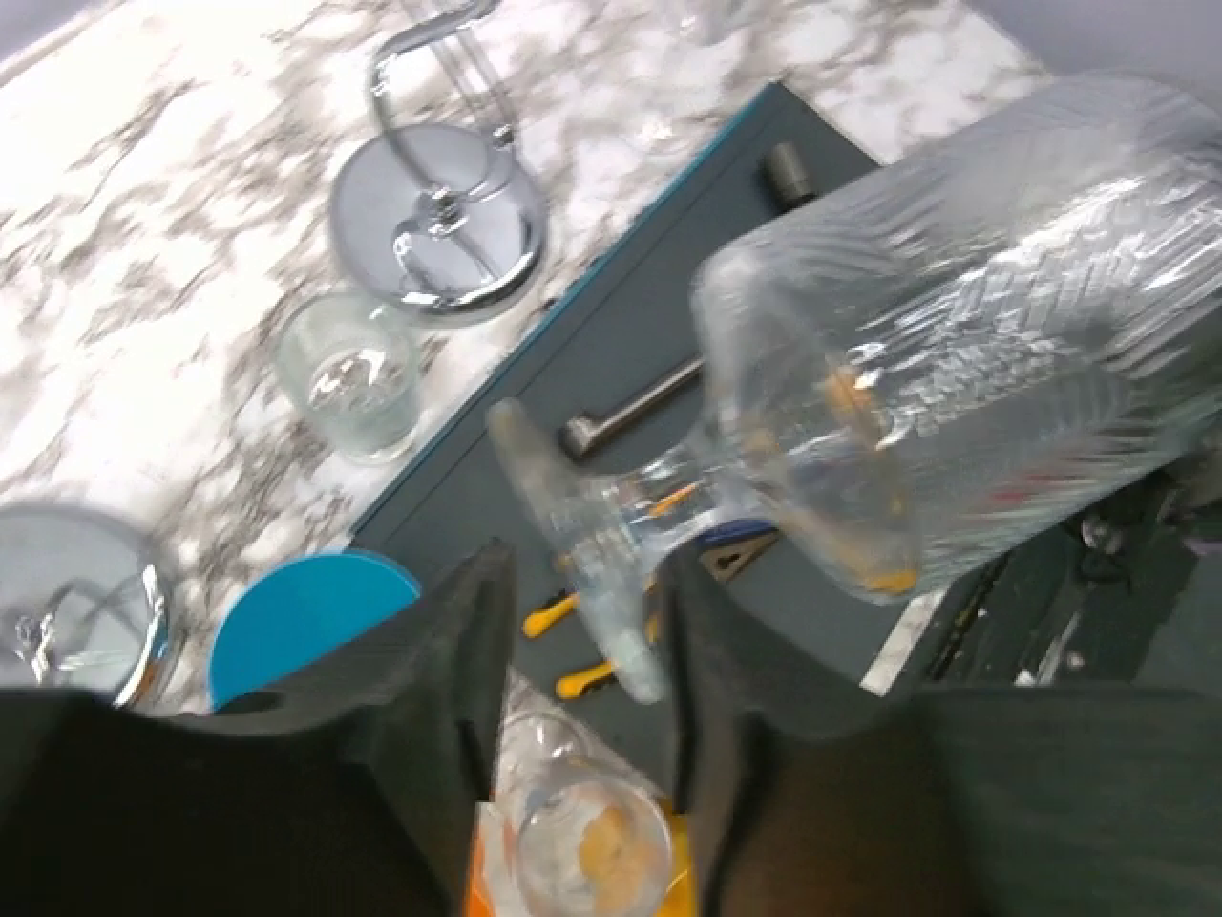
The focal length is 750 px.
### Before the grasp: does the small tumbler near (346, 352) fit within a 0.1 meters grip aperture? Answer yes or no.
yes

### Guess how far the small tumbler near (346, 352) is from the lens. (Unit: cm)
42.6 centimeters

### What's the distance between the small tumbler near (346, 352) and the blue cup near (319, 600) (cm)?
16.7 centimeters

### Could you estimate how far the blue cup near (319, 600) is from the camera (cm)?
31.7 centimeters

